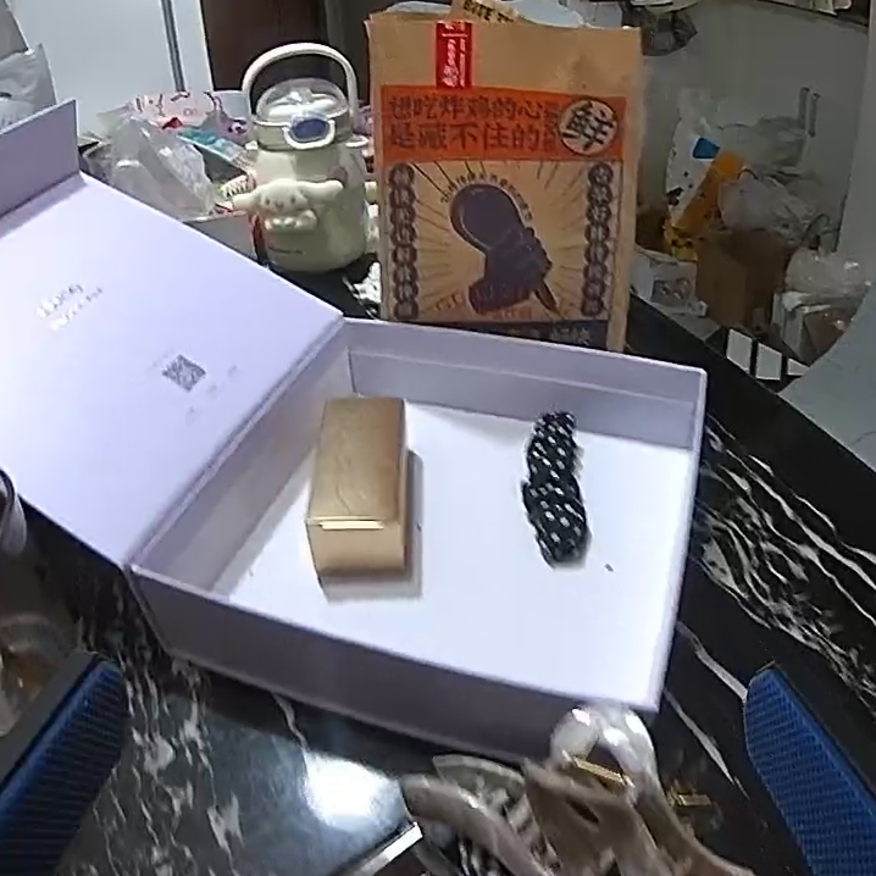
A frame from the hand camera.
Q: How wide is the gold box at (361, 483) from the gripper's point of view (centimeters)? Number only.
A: 4.7
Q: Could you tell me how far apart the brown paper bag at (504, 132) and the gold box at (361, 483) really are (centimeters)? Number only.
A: 20.7
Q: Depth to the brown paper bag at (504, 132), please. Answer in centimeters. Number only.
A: 38.8
